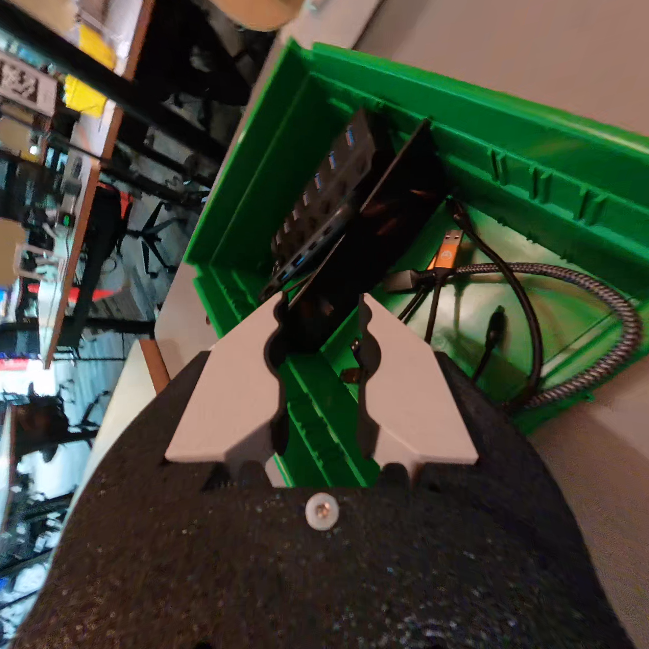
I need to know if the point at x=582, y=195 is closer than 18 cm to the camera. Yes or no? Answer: Yes.
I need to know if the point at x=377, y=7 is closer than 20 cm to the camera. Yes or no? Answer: No.
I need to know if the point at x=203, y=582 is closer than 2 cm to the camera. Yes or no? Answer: No.
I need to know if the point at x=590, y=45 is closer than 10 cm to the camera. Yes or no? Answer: No.
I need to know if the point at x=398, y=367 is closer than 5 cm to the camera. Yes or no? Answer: No.
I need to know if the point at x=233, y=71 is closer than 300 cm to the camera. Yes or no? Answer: Yes.
